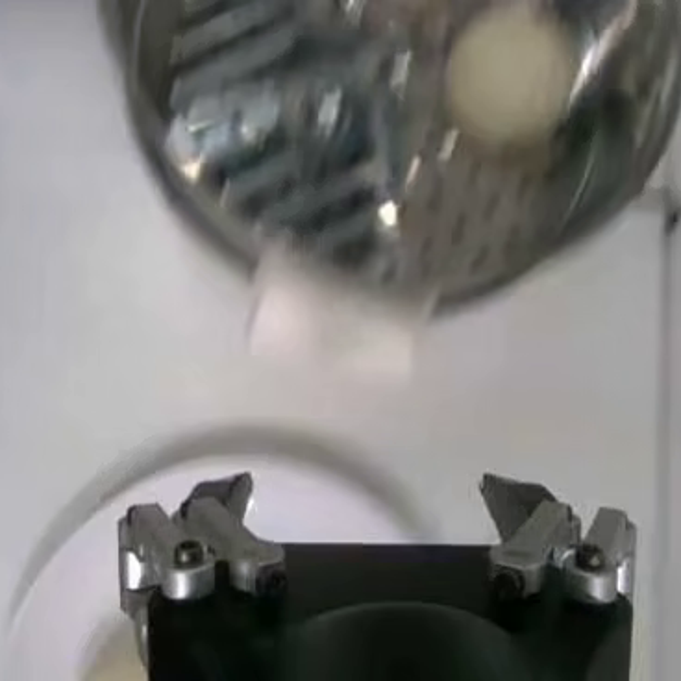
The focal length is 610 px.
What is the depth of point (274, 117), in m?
0.346
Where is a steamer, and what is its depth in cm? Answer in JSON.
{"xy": [298, 169], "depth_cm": 34.6}
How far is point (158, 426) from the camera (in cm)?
45.0
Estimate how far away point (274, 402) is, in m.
0.465
